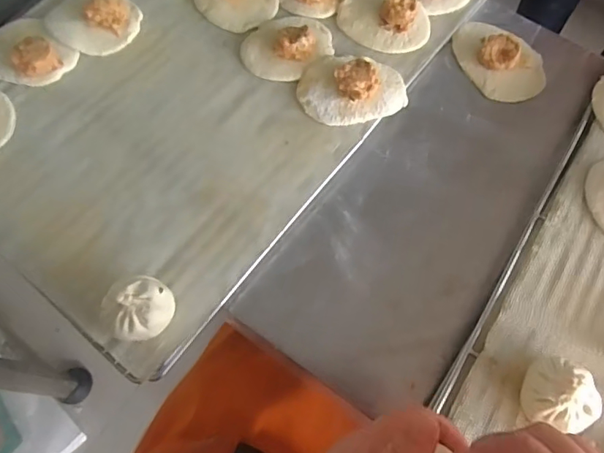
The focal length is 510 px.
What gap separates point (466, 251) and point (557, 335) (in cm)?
10.9

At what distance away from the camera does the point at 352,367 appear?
466 mm

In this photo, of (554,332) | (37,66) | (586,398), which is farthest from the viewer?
(37,66)

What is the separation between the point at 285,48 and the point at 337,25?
0.256ft

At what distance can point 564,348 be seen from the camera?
41.9 cm

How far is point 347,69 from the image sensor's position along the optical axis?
511mm

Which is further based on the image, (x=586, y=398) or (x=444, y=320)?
(x=444, y=320)

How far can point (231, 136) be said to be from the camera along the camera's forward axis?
52.1cm

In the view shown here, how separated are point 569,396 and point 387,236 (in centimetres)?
20.6

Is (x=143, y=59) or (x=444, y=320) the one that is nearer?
(x=444, y=320)

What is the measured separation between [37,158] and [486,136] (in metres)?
0.46

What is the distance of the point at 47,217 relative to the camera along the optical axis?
0.49 metres

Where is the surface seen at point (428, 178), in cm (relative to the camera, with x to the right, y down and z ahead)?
(13.2, -5.0, 52.4)

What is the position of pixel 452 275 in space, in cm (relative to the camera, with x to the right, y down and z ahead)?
(14.4, 4.6, 48.3)

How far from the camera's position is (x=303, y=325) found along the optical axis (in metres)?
0.47

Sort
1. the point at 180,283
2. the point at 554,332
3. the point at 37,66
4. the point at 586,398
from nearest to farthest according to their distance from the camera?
the point at 586,398
the point at 554,332
the point at 180,283
the point at 37,66

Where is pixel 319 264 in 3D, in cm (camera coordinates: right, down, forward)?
(1.8, 3.5, 48.9)

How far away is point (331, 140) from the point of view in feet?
1.69

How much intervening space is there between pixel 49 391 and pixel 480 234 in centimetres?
96.7

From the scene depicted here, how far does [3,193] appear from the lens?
0.50m

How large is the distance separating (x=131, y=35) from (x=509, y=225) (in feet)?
1.48

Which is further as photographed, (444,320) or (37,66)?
(37,66)

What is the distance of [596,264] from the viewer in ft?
1.48
